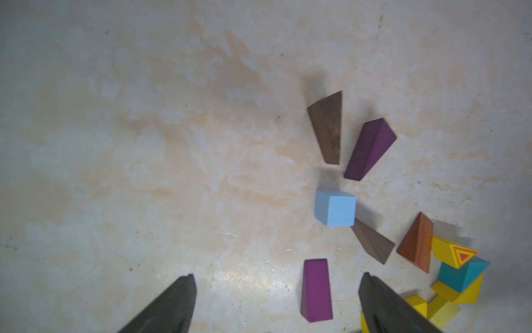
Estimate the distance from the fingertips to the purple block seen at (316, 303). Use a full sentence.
The purple block seen at (316, 303) lies roughly 145 millimetres from the fingertips.
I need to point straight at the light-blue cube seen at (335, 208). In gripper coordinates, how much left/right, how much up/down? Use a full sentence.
The sideways and vertical offset from the gripper's axis to the light-blue cube seen at (335, 208) is 62 millimetres right and 21 millimetres down.
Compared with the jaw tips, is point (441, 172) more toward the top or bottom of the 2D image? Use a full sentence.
Point (441, 172) is nearer the top of the 2D image than the jaw tips.
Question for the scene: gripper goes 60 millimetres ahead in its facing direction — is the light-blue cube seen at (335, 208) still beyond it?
yes
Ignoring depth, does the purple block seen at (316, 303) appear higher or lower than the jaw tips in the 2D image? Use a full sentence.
The purple block seen at (316, 303) is lower in the 2D image.
